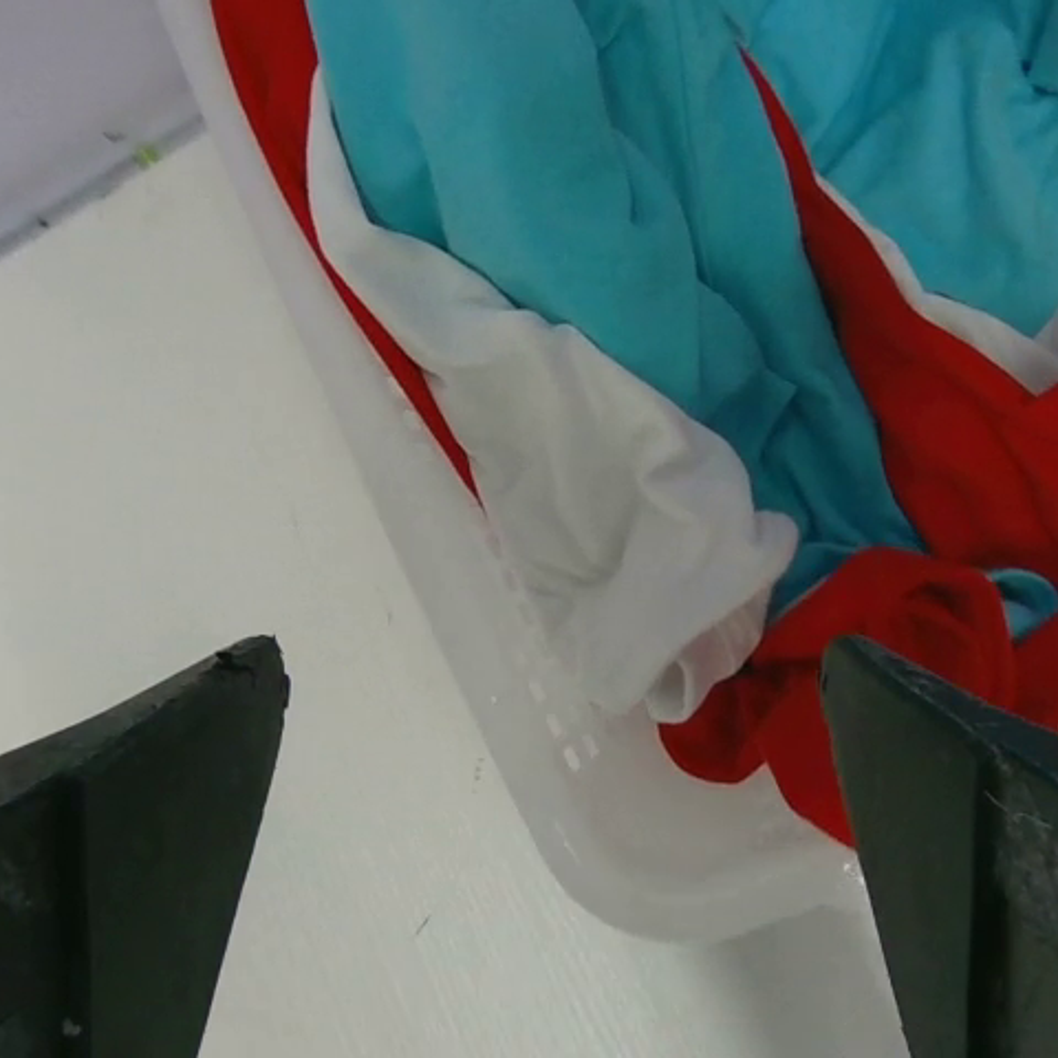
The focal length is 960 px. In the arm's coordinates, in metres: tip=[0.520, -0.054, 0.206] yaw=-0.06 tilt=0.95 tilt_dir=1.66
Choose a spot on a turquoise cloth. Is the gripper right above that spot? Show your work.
Turquoise cloth: pixel (556, 133)
Spot straight below the gripper: (627, 635)
Gap right in the image ≈ -0.012 m
Gap up in the image ≈ 0.118 m
Image right, in the arm's axes = (cos(yaw), sin(yaw)) = (cos(-0.06), sin(-0.06)) = (0.998, -0.060)
Image up, in the arm's axes = (-sin(yaw), cos(yaw)) = (0.060, 0.998)
Move = gap right × image right + gap up × image up = -0.012 × (0.998, -0.060) + 0.118 × (0.060, 0.998) = (-0.005, 0.118) m
Target = tip + move = (0.520, -0.054) + (-0.005, 0.118) = (0.515, 0.064) m
Distance to move = √((-0.005)² + 0.118²) = 0.118 m
Lined up (within 0.02 m)? 0.118 ≥ 0.02, so no
